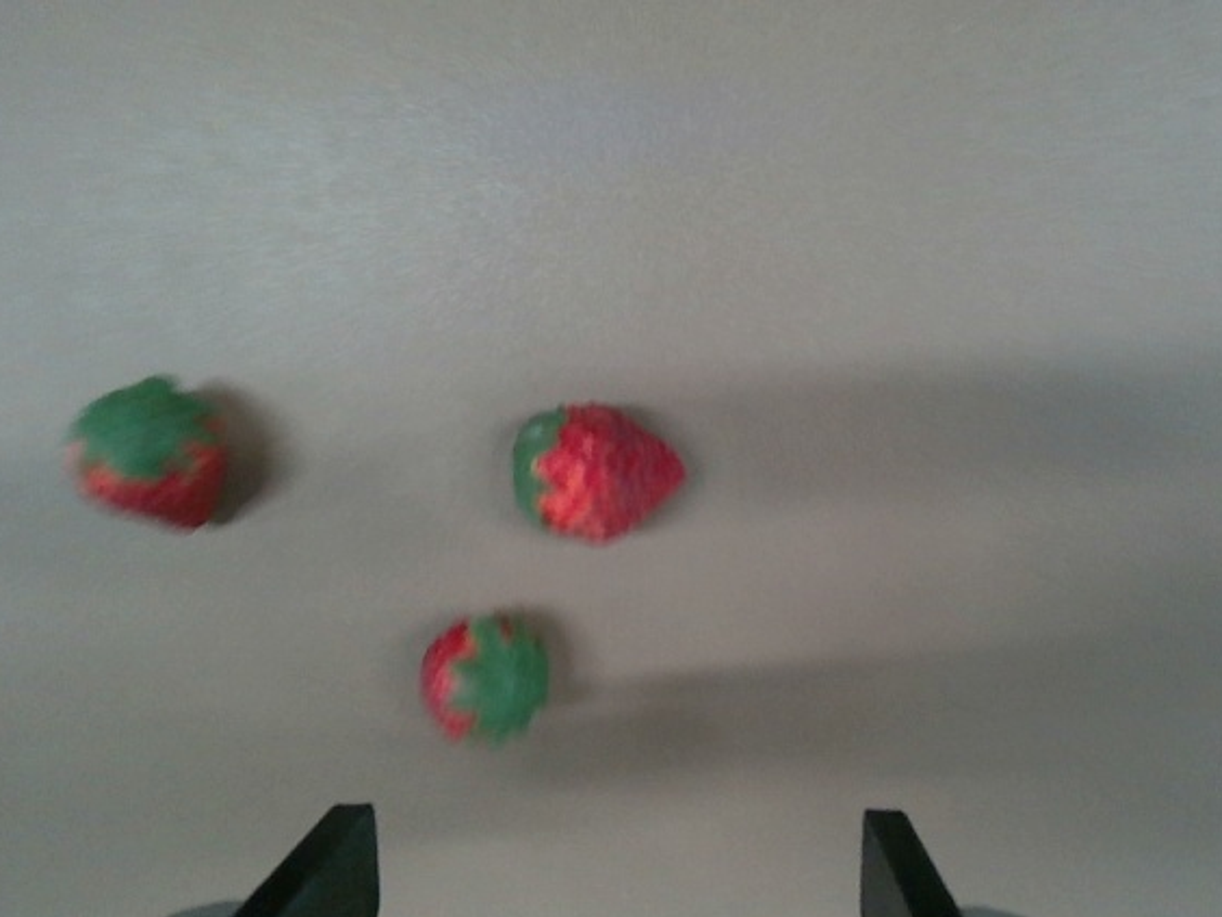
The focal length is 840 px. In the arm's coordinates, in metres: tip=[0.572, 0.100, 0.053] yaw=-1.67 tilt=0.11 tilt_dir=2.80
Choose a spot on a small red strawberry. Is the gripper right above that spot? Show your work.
Small red strawberry: at (488, 666)
Going straight down, the gripper lands at: (647, 688)
Gap right in the picture ≈ -0.037 m
Gap up in the picture ≈ 0.016 m
Picture right, in the arm's axes = (cos(yaw), sin(yaw)) = (cos(-1.67), sin(-1.67)) = (-0.099, -0.995)
Picture up, in the arm's axes = (-sin(yaw), cos(yaw)) = (0.995, -0.099)
Move = gap right × picture right + gap up × picture up = -0.037 × (-0.099, -0.995) + 0.016 × (0.995, -0.099) = (0.020, 0.035) m
New position = tip + move = (0.572, 0.100) + (0.020, 0.035) = (0.592, 0.135) m
Distance to move = √(0.020² + 0.035²) = 0.040 m
Lined up (within 0.02 m)? 0.040 ≥ 0.02, so no
